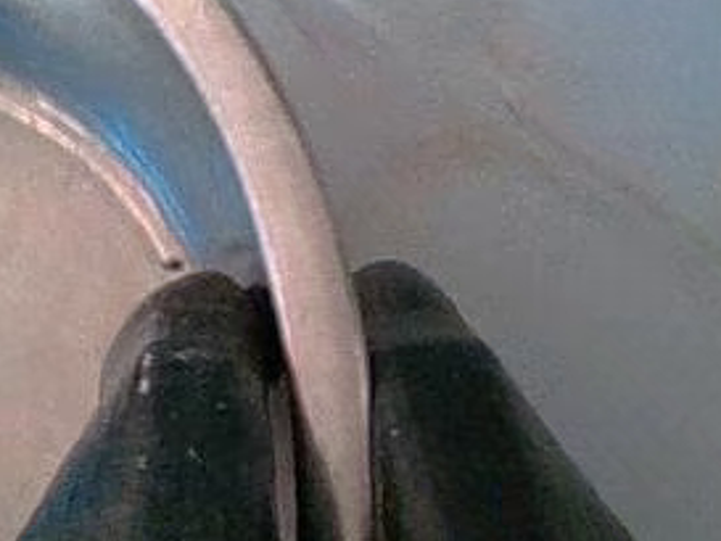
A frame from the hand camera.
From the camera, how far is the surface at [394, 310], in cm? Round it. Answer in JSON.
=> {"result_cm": 8}
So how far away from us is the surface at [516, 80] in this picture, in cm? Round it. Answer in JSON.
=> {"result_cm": 13}
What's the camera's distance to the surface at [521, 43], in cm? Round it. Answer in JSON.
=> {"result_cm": 13}
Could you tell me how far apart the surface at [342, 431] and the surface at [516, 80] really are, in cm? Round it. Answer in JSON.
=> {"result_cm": 7}
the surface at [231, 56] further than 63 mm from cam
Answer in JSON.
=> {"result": true}
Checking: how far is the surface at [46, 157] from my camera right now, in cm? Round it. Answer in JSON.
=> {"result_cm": 13}
